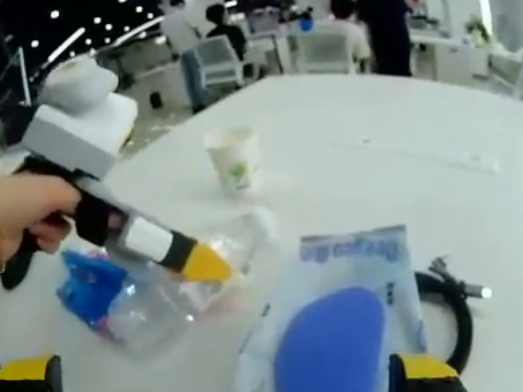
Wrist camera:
1. Let's figure out how wide the small cup at pixel <233, 146> is. In mm, please. Leave out the unit.
60
2. How far off is the small cup at pixel <233, 146> from whoever took this picture? In mm, please. Leave out the unit.
330
